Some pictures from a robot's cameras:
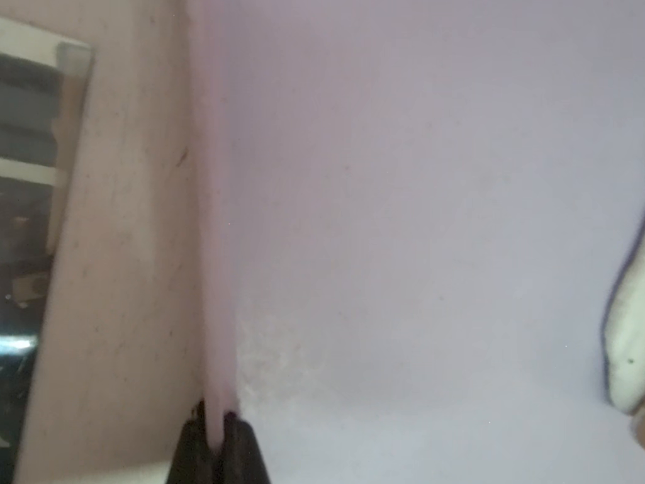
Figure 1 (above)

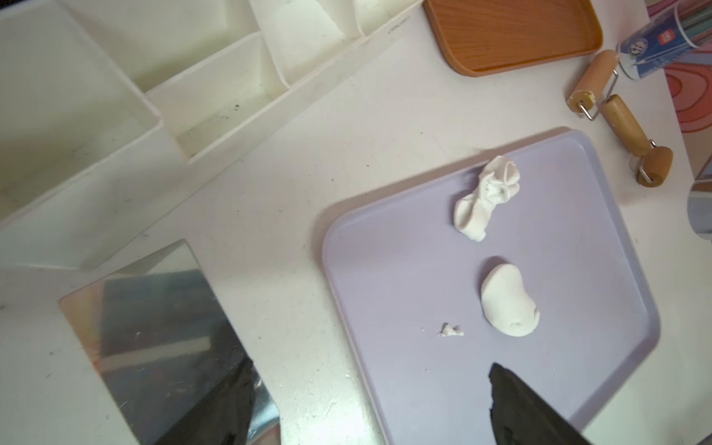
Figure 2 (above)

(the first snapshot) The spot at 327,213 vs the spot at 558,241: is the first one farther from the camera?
no

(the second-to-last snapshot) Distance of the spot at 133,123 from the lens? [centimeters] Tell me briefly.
7 cm or so.

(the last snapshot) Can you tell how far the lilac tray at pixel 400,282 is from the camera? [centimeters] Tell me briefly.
About 24 cm from the camera.

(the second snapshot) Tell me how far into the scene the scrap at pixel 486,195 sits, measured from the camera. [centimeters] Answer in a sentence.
It's about 27 cm away.

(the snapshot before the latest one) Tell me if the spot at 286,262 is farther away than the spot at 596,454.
no

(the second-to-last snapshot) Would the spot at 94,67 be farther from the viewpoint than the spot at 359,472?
no

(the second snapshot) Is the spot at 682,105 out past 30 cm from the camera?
yes

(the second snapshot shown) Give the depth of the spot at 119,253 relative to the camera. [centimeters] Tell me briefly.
Roughly 19 cm.

